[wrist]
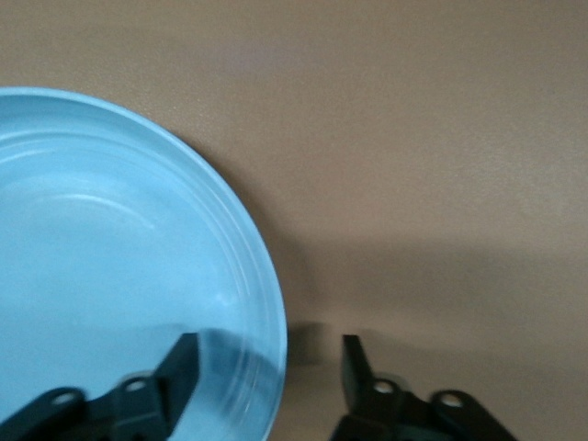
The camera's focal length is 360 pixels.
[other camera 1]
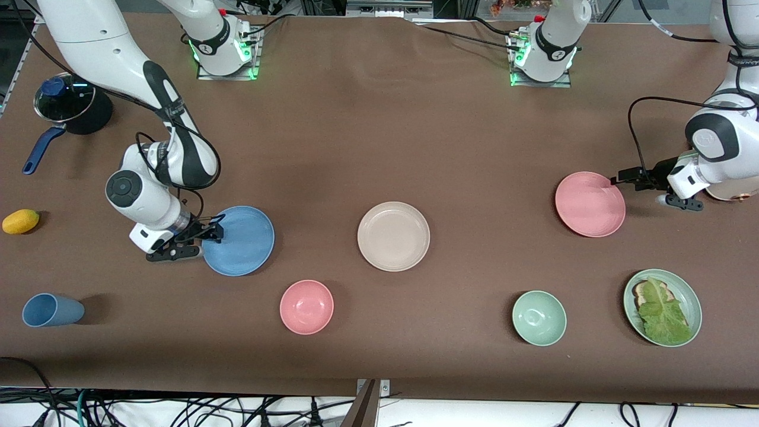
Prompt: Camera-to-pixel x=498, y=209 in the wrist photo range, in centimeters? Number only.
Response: 15.8

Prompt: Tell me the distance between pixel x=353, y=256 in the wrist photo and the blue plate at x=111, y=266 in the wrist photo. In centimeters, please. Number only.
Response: 10.7

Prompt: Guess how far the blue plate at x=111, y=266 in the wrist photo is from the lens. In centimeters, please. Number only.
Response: 15.5

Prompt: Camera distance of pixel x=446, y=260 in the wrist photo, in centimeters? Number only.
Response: 16.0

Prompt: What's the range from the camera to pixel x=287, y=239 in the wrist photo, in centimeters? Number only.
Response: 15.9

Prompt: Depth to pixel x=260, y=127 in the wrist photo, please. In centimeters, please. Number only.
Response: 15.6

